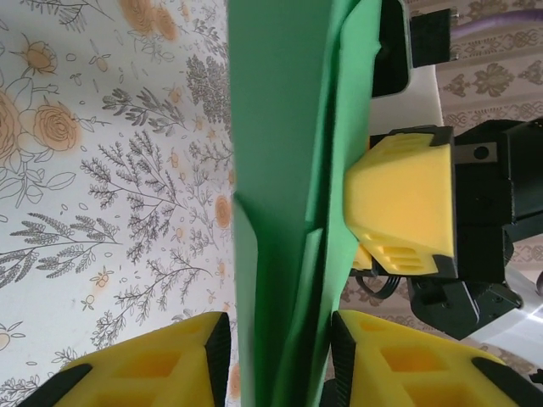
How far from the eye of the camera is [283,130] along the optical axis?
0.243 feet

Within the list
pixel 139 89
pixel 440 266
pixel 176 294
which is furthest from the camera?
pixel 176 294

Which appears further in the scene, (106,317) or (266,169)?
(106,317)

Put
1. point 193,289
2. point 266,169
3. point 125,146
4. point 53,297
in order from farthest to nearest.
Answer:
1. point 193,289
2. point 125,146
3. point 53,297
4. point 266,169

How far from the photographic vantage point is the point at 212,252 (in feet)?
1.190

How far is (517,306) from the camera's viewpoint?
9.81 inches

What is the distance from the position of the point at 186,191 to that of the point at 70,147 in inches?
5.08

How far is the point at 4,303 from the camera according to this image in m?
0.157

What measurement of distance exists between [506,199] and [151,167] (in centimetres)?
24.2

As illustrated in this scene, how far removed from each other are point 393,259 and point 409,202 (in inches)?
1.10

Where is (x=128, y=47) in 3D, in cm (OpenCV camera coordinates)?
(-11.4, -12.2, 25.7)

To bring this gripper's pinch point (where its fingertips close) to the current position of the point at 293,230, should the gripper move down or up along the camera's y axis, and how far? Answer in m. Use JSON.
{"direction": "up", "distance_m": 0.028}

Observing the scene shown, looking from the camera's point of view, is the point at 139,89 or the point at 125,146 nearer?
the point at 125,146

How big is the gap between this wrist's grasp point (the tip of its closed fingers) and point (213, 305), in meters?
0.280

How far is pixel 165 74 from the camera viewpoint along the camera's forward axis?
301 millimetres

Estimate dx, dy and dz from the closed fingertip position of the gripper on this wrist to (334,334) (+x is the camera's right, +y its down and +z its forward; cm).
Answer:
(1.5, 0.2, -0.3)

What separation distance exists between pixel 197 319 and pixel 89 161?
0.172 meters

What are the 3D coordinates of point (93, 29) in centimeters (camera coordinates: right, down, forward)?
(-12.4, -12.0, 22.4)

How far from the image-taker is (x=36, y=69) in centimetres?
18.2

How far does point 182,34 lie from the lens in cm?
33.7

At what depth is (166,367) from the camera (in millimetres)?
70

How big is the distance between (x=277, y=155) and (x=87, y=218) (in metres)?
0.179

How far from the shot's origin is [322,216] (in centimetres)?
8.0

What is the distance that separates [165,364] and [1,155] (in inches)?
6.09

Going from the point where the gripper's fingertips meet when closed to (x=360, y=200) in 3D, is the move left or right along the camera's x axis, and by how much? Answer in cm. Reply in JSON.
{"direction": "right", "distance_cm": 2.1}

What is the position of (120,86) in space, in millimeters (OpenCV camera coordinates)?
(-115, -88, 245)

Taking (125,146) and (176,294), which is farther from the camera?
(176,294)
